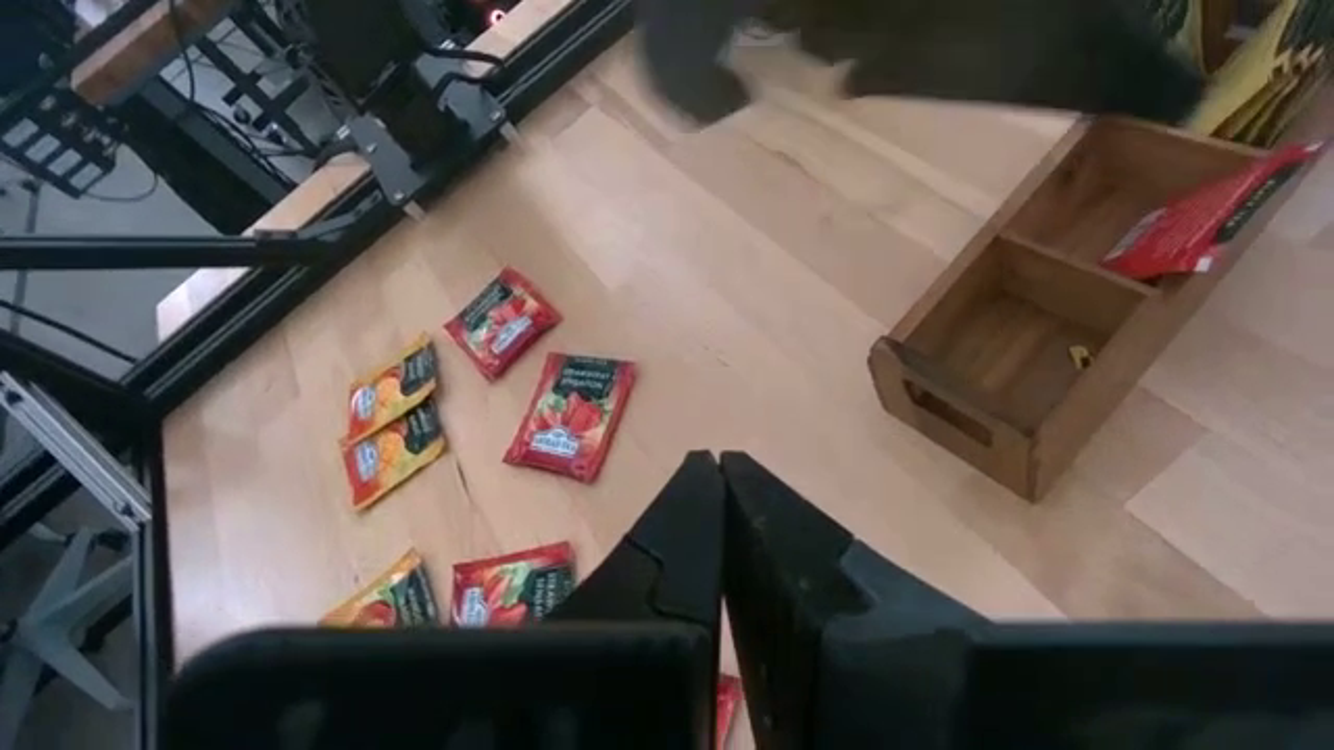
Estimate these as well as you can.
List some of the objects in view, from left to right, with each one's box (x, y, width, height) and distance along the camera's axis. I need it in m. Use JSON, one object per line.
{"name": "orange tea packet", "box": [321, 550, 117, 77], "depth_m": 0.387}
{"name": "orange tea packet", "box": [344, 398, 102, 112], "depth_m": 0.449}
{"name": "orange tea packet", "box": [344, 333, 94, 109], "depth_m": 0.477}
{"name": "red tea packet", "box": [444, 267, 117, 114], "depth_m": 0.467}
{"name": "red tea packet", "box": [450, 542, 125, 85], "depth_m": 0.358}
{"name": "red tea packet", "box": [504, 354, 132, 129], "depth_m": 0.401}
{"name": "red tea packet", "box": [715, 673, 27, 77], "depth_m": 0.291}
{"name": "wooden box", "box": [869, 119, 430, 381], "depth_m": 0.307}
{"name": "red tea packet", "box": [1101, 142, 223, 139], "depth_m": 0.258}

